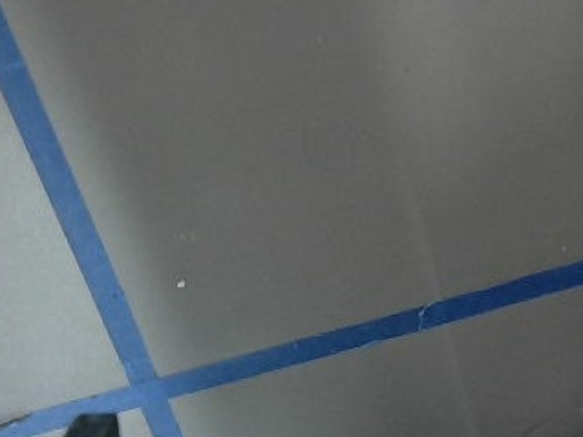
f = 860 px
| camera distance difference point (569, 403) vs point (242, 22) | 67 millimeters |
| 3D distance between point (242, 22) and point (492, 333) | 139 millimeters |
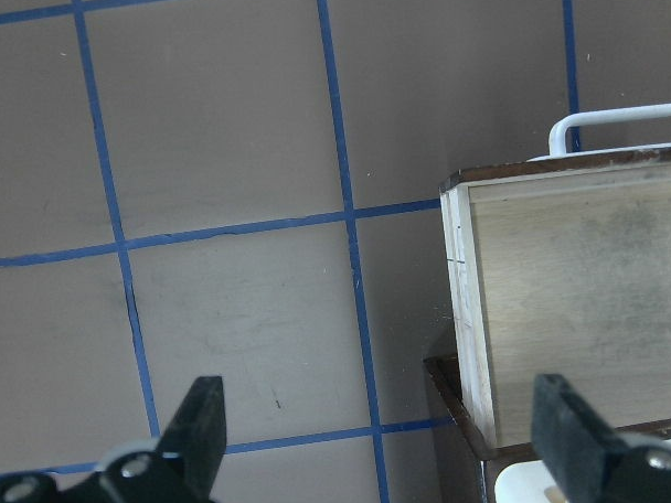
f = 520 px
| camera distance difference point (284, 83) vs point (600, 186) | 98 millimeters |
| 3D distance between point (213, 156) and point (142, 270) | 141 millimeters |
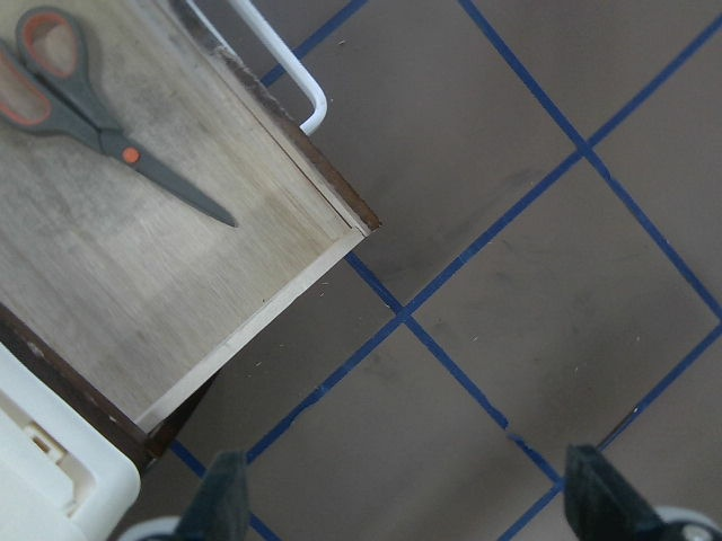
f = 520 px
| camera distance difference point (149, 426) vs point (624, 491) | 186 millimeters |
| 3D distance between point (80, 158) and point (458, 276) | 329 millimeters |
